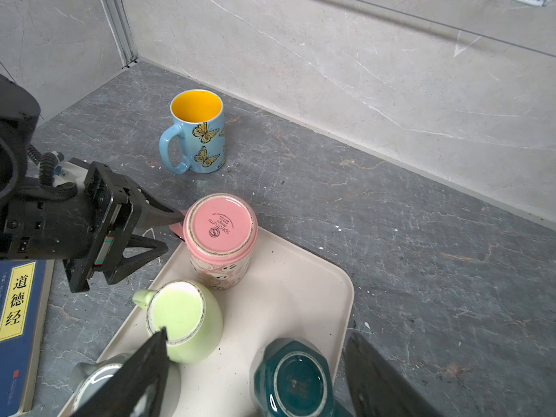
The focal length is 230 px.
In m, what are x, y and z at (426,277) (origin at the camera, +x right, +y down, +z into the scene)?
(0.243, 0.107, 0.407)

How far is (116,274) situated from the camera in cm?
21.3

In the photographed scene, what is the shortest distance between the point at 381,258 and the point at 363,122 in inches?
11.29

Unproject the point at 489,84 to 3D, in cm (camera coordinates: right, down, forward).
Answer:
(34.7, -19.1, 41.5)

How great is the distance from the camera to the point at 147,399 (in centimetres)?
7.6

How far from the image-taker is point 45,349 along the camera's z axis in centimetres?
26.9

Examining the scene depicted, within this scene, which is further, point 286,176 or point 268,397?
point 286,176

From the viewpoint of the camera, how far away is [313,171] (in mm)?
491

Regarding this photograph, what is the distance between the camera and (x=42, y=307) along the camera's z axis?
28.3 cm

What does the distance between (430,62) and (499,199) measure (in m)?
0.323

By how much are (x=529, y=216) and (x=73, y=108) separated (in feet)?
3.274

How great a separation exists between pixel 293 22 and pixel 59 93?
1.852 ft

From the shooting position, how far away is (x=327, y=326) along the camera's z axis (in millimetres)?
338

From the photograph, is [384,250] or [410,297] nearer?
[410,297]

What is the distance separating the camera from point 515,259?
1.491ft

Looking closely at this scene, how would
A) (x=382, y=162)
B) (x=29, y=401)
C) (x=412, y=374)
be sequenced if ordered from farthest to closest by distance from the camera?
(x=382, y=162) → (x=412, y=374) → (x=29, y=401)

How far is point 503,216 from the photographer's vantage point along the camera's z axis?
506 millimetres
